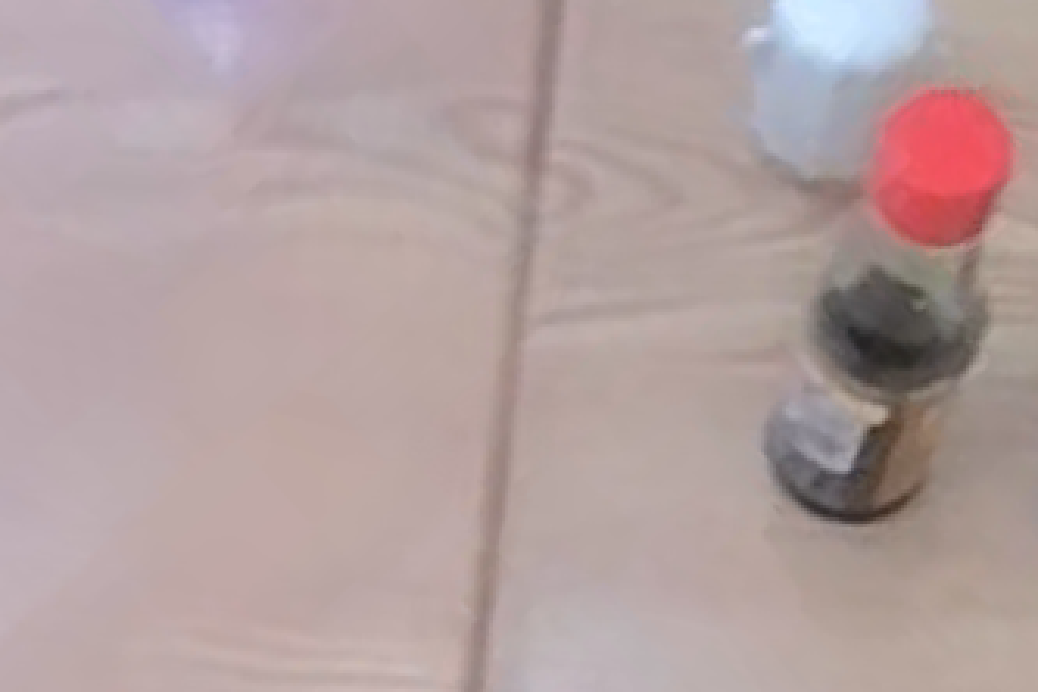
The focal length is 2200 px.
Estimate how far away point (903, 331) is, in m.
0.532
